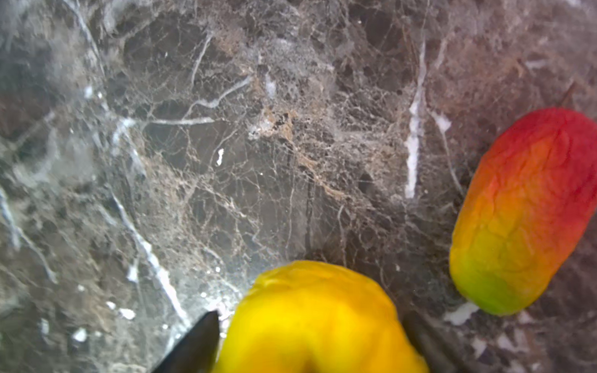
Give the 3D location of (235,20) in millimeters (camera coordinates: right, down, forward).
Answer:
(-41, -104, 170)

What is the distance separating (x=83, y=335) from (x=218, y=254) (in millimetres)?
89

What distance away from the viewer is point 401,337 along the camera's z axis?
76mm

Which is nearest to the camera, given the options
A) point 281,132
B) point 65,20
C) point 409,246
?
point 409,246

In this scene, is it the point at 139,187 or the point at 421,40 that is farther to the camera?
the point at 139,187

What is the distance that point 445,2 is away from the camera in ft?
0.465

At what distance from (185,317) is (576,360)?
0.590ft

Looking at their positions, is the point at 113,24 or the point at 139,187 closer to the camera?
the point at 139,187

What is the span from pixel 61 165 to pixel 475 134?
0.834 ft

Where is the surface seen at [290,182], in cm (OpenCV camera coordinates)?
(-0.4, -0.2, 14.3)

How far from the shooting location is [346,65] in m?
0.148

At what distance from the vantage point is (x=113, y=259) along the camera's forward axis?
0.519ft

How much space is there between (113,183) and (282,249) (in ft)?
0.382

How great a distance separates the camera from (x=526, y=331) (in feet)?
0.359

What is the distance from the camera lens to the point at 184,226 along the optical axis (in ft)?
0.499

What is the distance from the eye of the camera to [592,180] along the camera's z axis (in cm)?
8.6

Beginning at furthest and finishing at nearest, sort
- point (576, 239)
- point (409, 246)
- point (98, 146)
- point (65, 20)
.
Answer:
point (65, 20), point (98, 146), point (409, 246), point (576, 239)

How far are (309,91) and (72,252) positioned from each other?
171 mm

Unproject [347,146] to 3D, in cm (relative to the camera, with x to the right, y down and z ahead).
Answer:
(2.7, -2.0, 14.0)

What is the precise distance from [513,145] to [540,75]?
5.8cm

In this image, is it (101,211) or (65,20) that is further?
(65,20)

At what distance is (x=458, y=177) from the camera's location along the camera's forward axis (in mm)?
126

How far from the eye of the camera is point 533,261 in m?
0.085
